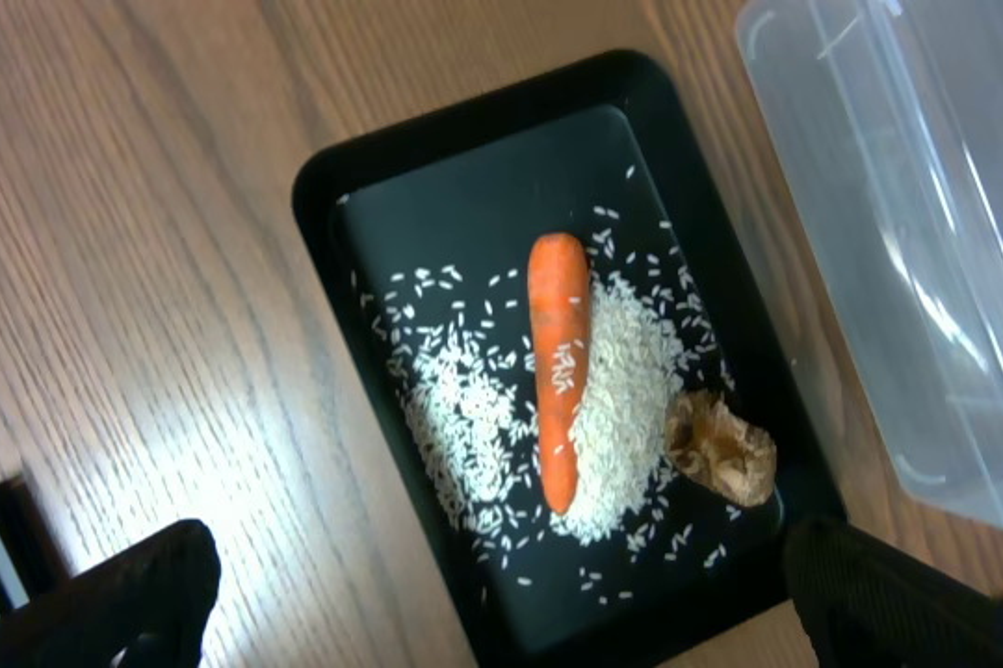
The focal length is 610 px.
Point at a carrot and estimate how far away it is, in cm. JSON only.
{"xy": [560, 271], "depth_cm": 28.7}
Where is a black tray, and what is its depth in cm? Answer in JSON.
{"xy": [493, 173], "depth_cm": 30.9}
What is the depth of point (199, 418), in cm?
28.9
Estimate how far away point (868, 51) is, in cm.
24.3
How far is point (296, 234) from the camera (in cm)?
29.9
